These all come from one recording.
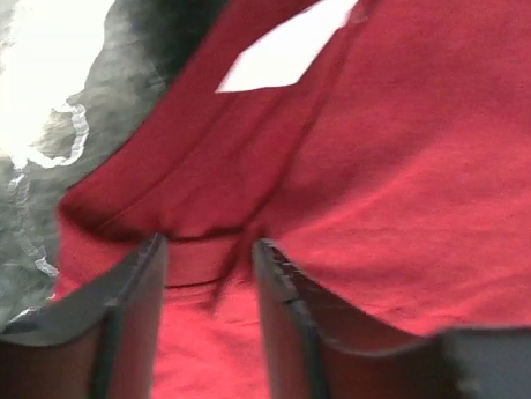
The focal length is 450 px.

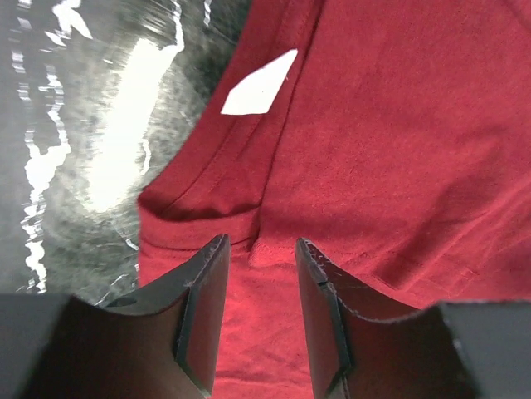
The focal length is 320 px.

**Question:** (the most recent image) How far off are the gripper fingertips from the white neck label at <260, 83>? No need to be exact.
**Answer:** approximately 74mm

